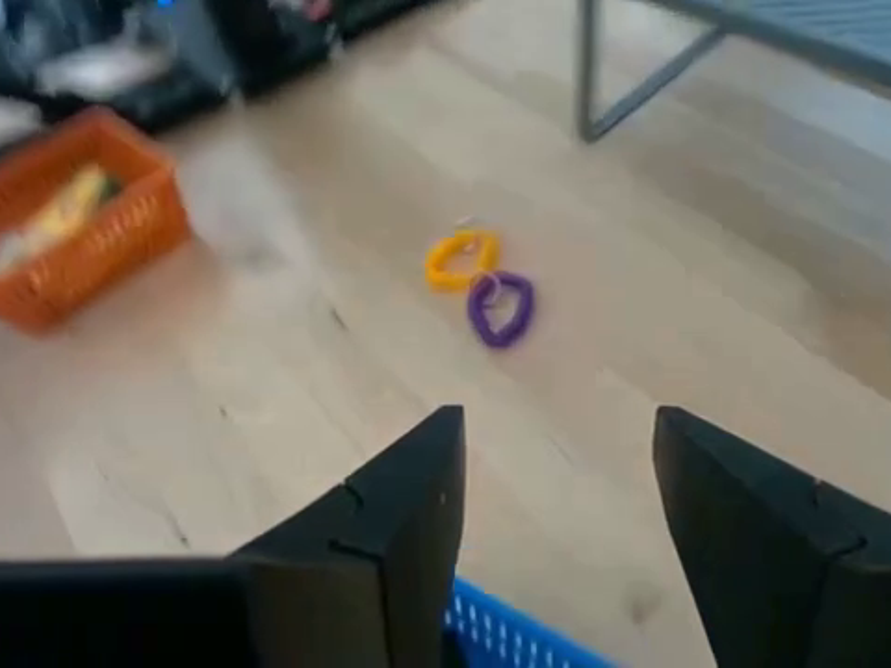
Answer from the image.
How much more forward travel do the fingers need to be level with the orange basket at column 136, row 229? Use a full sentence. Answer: Looking down the gripper's axis, the fingertips are behind the orange basket at column 136, row 229 by 31.5 cm.
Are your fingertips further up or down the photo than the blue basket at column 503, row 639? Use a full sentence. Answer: The fingertips are further up in the photo.
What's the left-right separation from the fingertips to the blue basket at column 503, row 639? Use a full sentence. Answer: To line the gripper up with the blue basket at column 503, row 639, it needs to move 1.4 cm to the left.
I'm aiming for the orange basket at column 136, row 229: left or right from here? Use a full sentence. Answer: For alignment with the orange basket at column 136, row 229, the direction of travel is left.
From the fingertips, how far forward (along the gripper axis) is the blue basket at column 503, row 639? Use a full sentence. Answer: In the gripper's forward direction, the gap from the tips to the blue basket at column 503, row 639 measures 8.5 cm.
